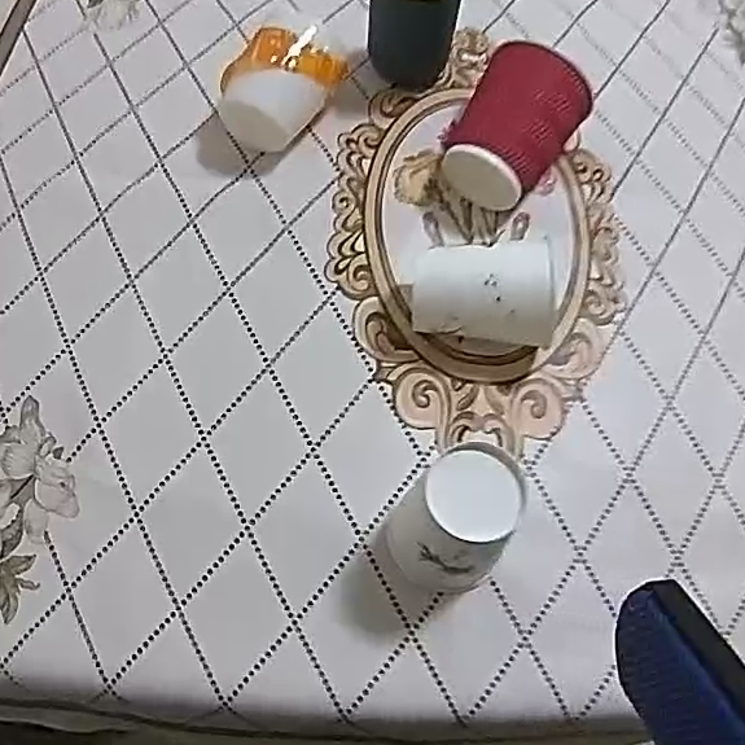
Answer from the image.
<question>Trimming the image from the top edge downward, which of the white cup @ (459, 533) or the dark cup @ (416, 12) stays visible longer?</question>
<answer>the white cup</answer>
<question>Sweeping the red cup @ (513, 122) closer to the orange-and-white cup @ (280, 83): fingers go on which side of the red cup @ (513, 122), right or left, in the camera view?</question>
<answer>right</answer>
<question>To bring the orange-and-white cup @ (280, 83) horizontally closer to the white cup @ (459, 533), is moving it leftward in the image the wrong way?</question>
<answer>yes</answer>
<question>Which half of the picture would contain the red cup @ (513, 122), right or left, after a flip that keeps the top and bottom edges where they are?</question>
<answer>left</answer>
